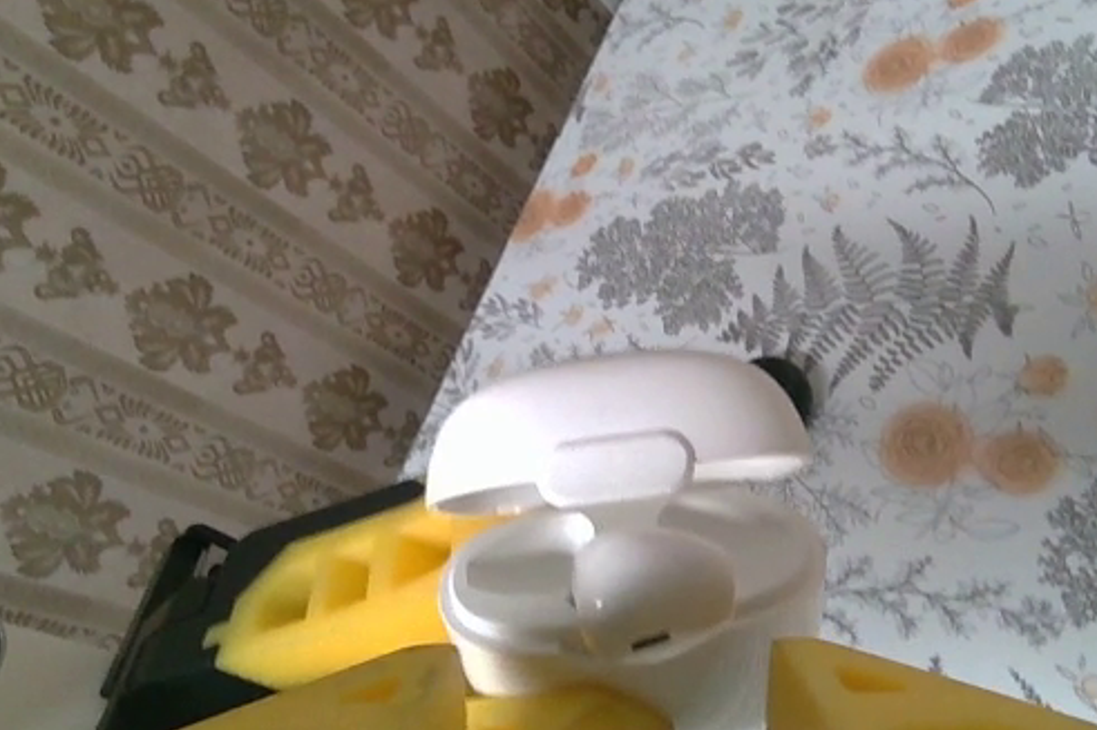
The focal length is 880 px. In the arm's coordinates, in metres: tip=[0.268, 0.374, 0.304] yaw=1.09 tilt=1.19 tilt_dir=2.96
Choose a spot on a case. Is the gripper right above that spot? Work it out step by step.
Case: pixel (745, 652)
Going straight down, the gripper lands at: (622, 684)
Error right in the image ≈ 0.011 m
Error up in the image ≈ 0.003 m
Image right, in the arm's axes = (cos(yaw), sin(yaw)) = (cos(1.09), sin(1.09)) = (0.462, 0.887)
Image up, in the arm's axes = (-sin(yaw), cos(yaw)) = (-0.887, 0.462)
Move = error right × image right + error up × image up = 0.011 × (0.462, 0.887) + 0.003 × (-0.887, 0.462) = (0.002, 0.011) m
Target = tip + move = (0.268, 0.374) + (0.002, 0.011) = (0.270, 0.385) m
Length of the move = √(0.002² + 0.011²) = 0.011 m
Lined up (within 0.02 m)? 0.011 < 0.02, so yes
